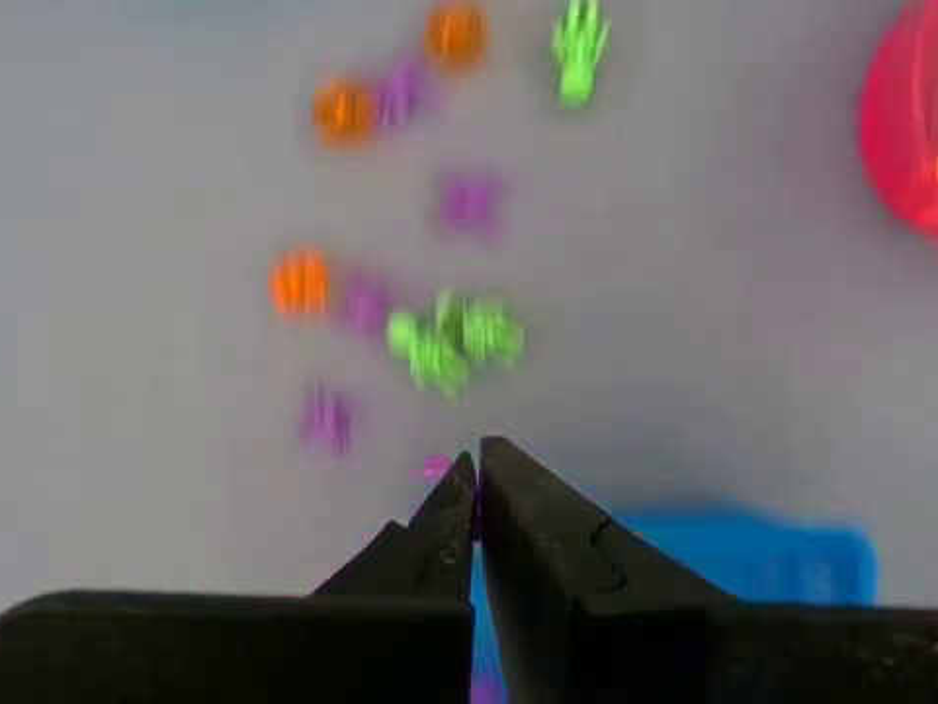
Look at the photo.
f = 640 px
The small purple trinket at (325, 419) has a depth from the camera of 25.6 centimetres.
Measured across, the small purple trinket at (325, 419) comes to 2.0 centimetres.
